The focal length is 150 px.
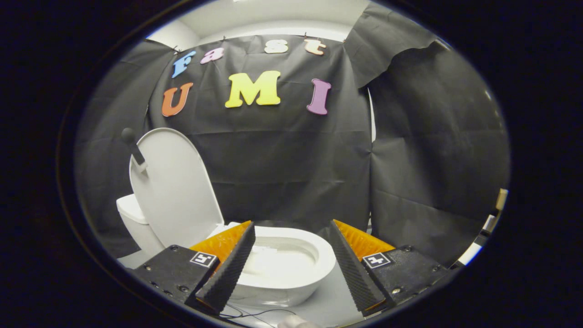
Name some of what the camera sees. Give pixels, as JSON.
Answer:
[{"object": "toilet bowl", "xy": [291, 255]}]

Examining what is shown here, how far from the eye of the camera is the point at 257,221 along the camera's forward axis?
1113 millimetres

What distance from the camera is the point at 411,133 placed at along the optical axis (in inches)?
21.98

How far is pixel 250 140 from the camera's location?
0.989 m

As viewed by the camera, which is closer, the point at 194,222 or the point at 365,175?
the point at 194,222

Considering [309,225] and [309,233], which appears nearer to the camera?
[309,233]

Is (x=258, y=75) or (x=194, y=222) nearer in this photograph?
(x=194, y=222)

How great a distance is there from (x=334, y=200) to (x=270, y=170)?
1.816ft

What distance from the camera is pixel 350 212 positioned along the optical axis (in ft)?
3.427

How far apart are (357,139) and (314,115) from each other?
367mm

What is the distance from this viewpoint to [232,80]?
2.927 feet

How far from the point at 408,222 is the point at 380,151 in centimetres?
56.5

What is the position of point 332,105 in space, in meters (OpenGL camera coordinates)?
(0.275, 0.526, -0.994)

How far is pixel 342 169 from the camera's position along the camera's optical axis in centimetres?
104.2

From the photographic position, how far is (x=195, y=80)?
838 mm

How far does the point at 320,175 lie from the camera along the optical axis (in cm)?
108.6

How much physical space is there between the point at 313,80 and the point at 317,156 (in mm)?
690

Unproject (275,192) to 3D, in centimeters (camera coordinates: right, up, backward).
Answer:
(-15.3, -22.9, -108.0)
